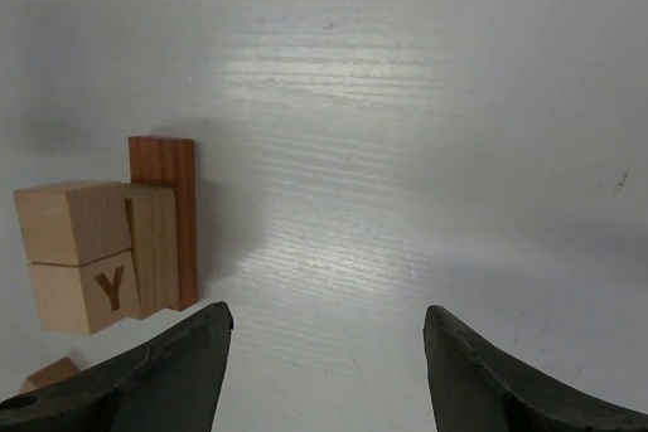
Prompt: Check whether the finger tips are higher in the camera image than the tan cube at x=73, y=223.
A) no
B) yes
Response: A

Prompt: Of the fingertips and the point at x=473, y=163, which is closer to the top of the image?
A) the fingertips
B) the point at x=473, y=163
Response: B

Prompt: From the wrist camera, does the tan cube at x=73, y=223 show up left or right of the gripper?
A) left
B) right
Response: A

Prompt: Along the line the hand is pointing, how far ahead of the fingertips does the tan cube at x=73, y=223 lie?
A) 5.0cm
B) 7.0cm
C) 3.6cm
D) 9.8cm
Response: A

